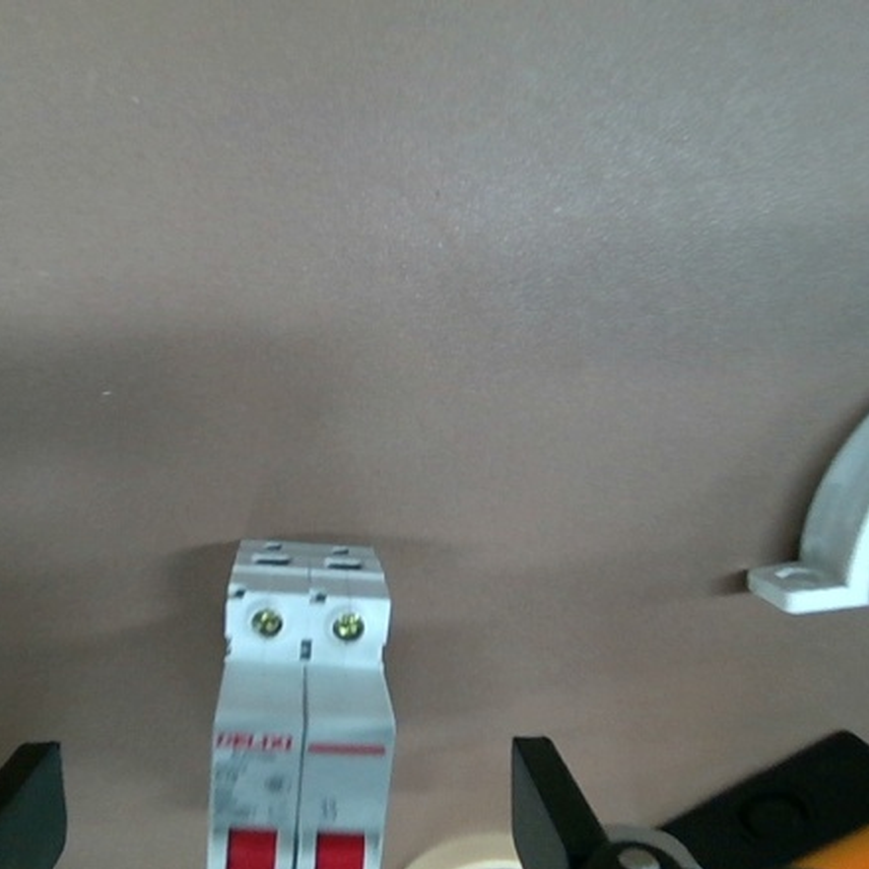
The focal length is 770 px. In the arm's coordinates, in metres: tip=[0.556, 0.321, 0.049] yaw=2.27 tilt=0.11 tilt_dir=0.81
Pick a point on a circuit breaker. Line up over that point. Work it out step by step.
Circuit breaker: pixel (302, 791)
Going straight down, the gripper lands at: (287, 753)
Error right in the image: about 0.003 m
Error up in the image: about 0.001 m
Image right, in the arm's axes = (cos(yaw), sin(yaw)) = (cos(2.27), sin(2.27)) = (-0.644, 0.765)
Image up, in the arm's axes = (-sin(yaw), cos(yaw)) = (-0.765, -0.644)
Move = error right * image right + error up * image up = 0.003 * (-0.644, 0.765) + 0.001 * (-0.765, -0.644) = (-0.003, 0.002) m
New position = tip + move = (0.556, 0.321) + (-0.003, 0.002) = (0.553, 0.323) m
Distance to move = sqrt((-0.003)^2 + 0.002^2) = 0.004 m
Lined up before moving (within 0.02 m)? 0.004 < 0.02, so yes
